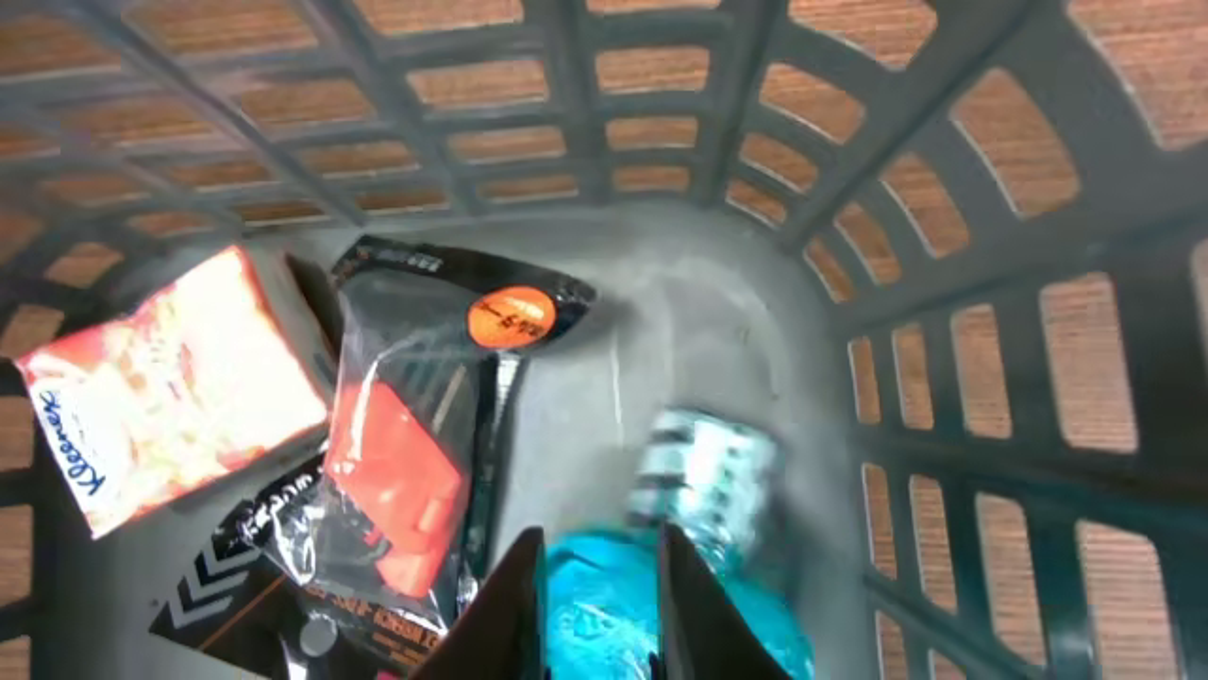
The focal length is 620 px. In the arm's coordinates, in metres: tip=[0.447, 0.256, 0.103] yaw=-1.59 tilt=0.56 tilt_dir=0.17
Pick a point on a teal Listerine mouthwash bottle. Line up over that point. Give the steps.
Teal Listerine mouthwash bottle: at (710, 456)
Spot straight below the gripper: (632, 487)
Offset right in the image: about 0.022 m
Offset up in the image: about 0.009 m
Image right, in the arm's axes = (cos(yaw), sin(yaw)) = (cos(-1.59), sin(-1.59)) = (-0.019, -1.000)
Image up, in the arm's axes = (-sin(yaw), cos(yaw)) = (1.000, -0.019)
Move = offset right * image right + offset up * image up = 0.022 * (-0.019, -1.000) + 0.009 * (1.000, -0.019) = (0.009, -0.022) m
New position = tip + move = (0.447, 0.256) + (0.009, -0.022) = (0.456, 0.234) m
Length of the move = sqrt(0.009^2 + (-0.022)^2) = 0.024 m
Lined up before moving (within 0.02 m)? 0.024 >= 0.02, so no
